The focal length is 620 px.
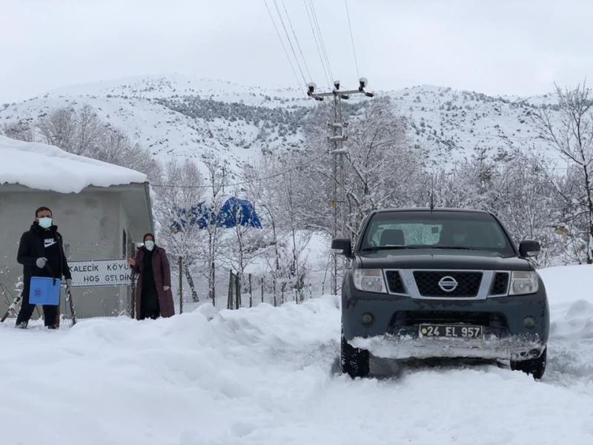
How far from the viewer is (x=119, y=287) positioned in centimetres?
1491

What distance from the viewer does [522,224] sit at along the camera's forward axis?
39.3 metres

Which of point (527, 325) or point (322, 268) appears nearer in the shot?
point (527, 325)

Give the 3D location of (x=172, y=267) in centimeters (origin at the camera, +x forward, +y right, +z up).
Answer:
(4191, -834, -301)

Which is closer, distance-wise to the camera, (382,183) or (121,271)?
(121,271)

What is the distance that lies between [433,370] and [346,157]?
89.3 ft

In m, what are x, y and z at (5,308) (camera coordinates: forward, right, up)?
(14.63, -6.82, -2.01)

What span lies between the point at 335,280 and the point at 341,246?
70.6 feet

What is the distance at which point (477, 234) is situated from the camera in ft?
21.5

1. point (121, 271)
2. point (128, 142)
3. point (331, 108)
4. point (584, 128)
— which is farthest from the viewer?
point (128, 142)

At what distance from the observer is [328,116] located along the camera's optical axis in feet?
120

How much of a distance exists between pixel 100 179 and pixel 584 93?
24202 mm

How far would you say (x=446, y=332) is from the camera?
5129mm

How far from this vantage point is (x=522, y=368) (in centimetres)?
546

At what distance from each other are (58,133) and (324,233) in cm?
2196

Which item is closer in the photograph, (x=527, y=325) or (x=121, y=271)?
(x=527, y=325)

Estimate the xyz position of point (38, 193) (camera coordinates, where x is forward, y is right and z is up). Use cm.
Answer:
(1505, -623, 69)

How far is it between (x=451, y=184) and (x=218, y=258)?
15.5m

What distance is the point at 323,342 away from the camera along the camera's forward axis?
8.05m

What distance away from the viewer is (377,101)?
119 feet

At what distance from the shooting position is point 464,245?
6344 mm

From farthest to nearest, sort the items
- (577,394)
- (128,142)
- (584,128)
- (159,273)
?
(128,142) → (584,128) → (159,273) → (577,394)

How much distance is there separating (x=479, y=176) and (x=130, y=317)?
3313 cm
